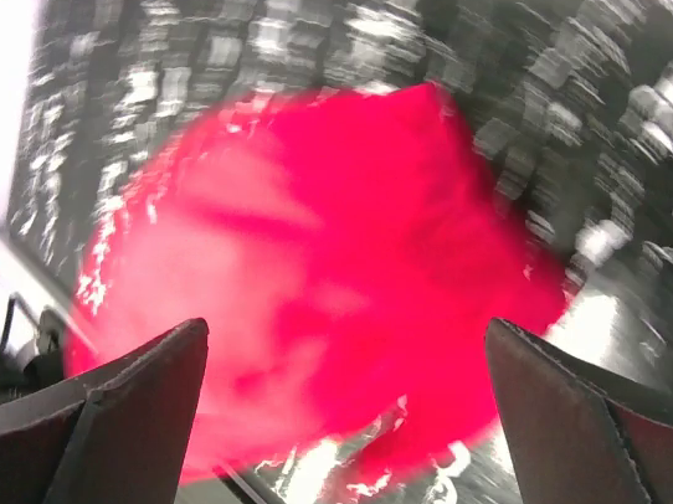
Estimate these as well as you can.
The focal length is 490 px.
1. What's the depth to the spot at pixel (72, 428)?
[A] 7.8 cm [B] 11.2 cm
[A]
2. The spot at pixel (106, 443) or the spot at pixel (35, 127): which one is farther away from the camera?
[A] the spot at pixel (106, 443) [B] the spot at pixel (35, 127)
[B]
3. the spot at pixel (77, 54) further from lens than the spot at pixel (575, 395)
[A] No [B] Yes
[B]
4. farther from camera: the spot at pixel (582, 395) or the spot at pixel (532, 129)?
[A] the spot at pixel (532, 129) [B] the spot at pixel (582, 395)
[A]
